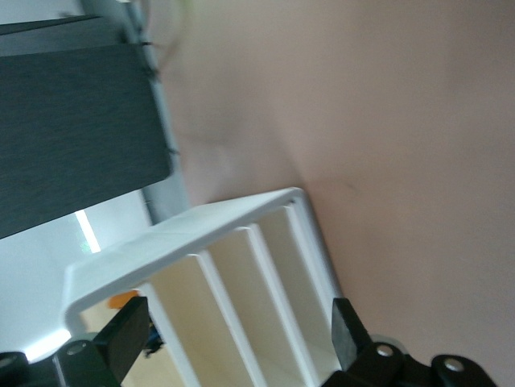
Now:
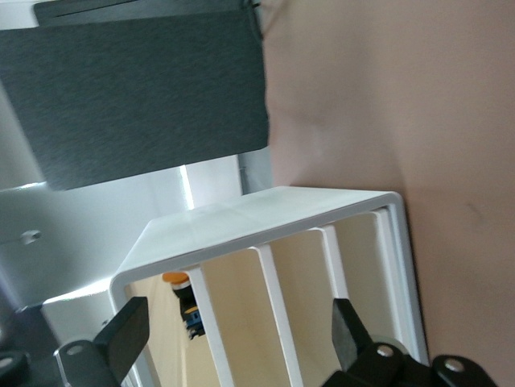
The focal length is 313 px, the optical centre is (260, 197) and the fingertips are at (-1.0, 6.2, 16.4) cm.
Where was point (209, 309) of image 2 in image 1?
[164, 318]
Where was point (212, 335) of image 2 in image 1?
[172, 342]
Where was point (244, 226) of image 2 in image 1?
[179, 239]
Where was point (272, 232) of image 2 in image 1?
[207, 237]
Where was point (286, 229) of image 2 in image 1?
[218, 233]
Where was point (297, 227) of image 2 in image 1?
[227, 229]
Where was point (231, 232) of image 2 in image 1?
[169, 246]
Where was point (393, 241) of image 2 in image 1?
[304, 226]
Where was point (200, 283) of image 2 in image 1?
[152, 296]
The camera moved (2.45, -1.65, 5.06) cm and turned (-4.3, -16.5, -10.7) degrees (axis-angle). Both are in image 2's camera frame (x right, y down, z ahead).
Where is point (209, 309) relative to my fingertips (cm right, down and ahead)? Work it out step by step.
In image 1: (164, 318)
Lens distortion: small
Without the rotation = (164, 318) rotated by (4.3, 16.5, 10.7) degrees = (241, 276)
Shift in y = 276 − 309 = -33 px
Pixels from centre = 276 − 197 = 79 px
Depth = (focal length × move down − pixels from centre × move ahead) / shift = (313 × (-1.65) − 79 × 5.06) / (-33) = (-516.45 − 399.74) / (-33) = -916.19 / (-33) = 27.8 cm
Right of the camera = (x − centre x) × depth / focal length = (209 − 260) × 27.8 / 313 = -4.5 cm
Down from the camera = (y − centre y) × depth / focal length = (309 − 197) × 27.8 / 313 = 9.9 cm
Offset = (right, down, depth) − fingertips = (-4.5, 9.9, 27.8) − (-1.0, 6.2, 16.4) = (-3.5, 3.7, 11.4) cm
Between the fingers? no
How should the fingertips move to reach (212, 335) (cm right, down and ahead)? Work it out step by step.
In image 1: (172, 342)
Lens distortion: small
Without the rotation = (172, 342) rotated by (4.3, 16.5, 10.7) degrees = (244, 299)
Shift in y = 299 − 335 = -36 px
Pixels from centre = 299 − 197 = 102 px
Depth = (focal length × move down − pixels from centre × move ahead) / shift = (313 × (-1.65) − 102 × 5.06) / (-36) = (-516.45 − 516.12) / (-36) = -1032.57 / (-36) = 28.7 cm
Right of the camera ≈ -4.3 cm
Down from the camera ≈ 12.8 cm
Offset = (right, down, depth) − fingertips = (-4.3, 12.8, 28.7) − (-1.0, 6.2, 16.4) = (-3.3, 6.6, 12.3) cm
Between the fingers? no
